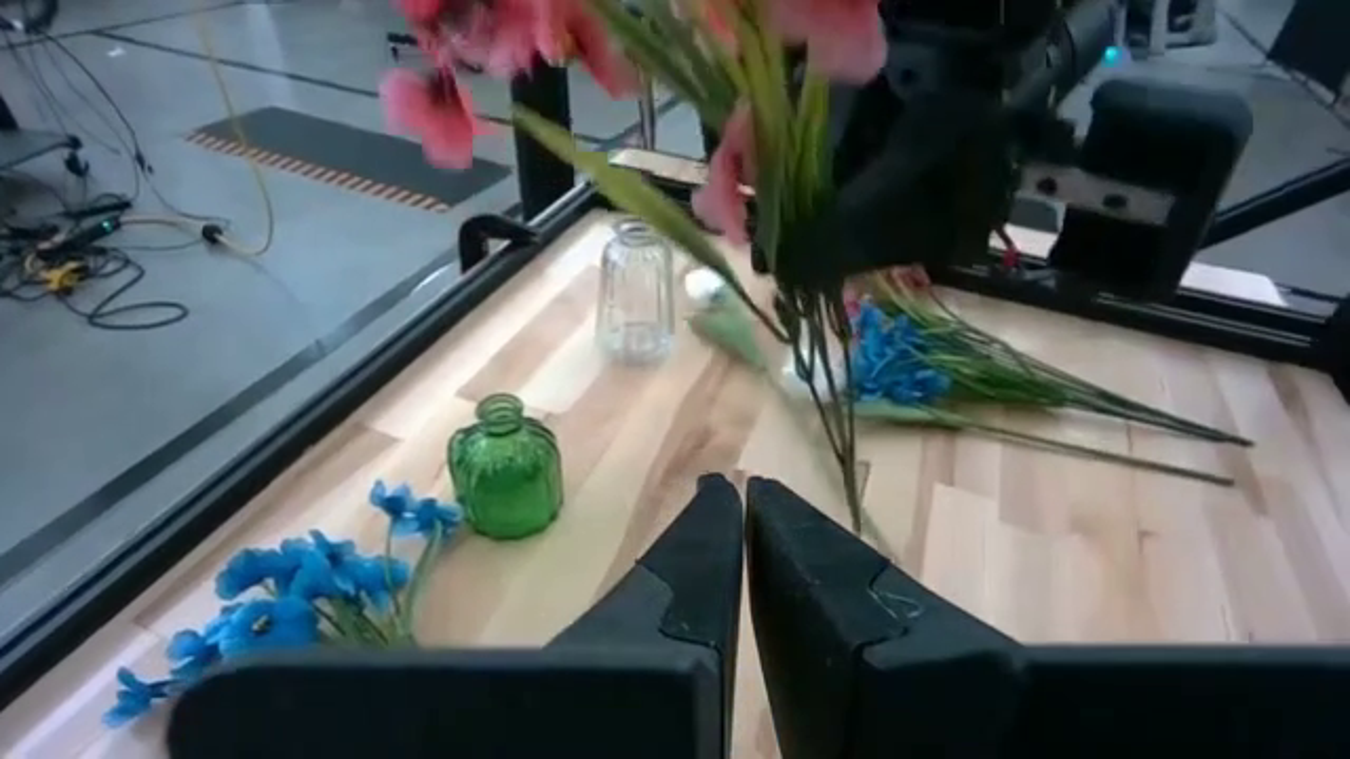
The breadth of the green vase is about 64 mm.
